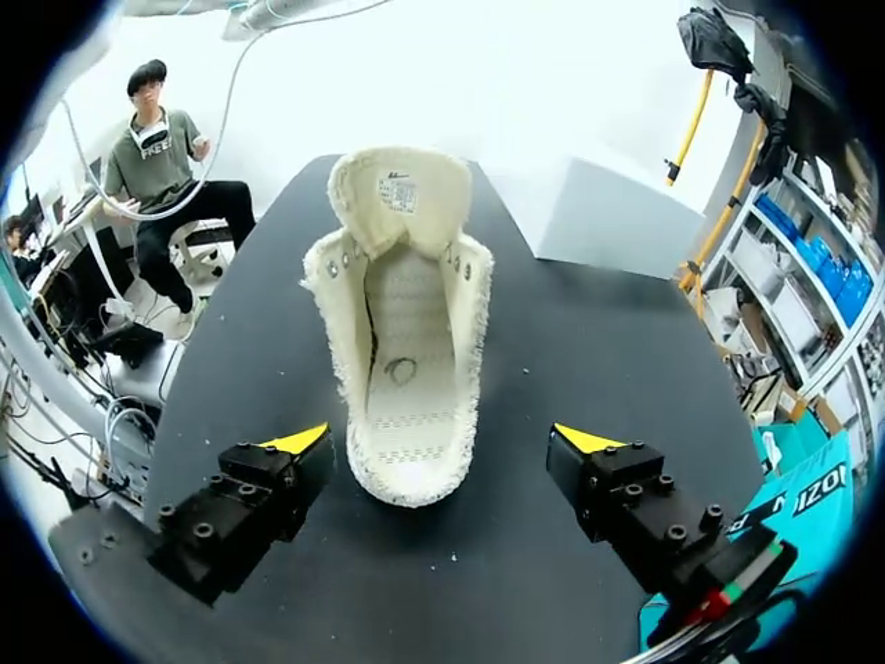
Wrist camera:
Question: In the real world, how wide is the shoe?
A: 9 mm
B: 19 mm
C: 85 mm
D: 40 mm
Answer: C: 85 mm

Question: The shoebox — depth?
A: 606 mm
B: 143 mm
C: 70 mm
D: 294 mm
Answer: D: 294 mm

